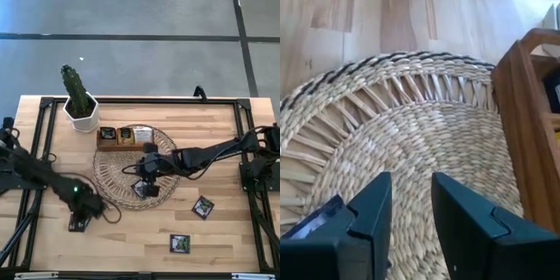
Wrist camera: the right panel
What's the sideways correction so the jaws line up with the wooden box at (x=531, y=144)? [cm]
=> right: 10.6 cm
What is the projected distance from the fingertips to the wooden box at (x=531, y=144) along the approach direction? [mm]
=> 115 mm
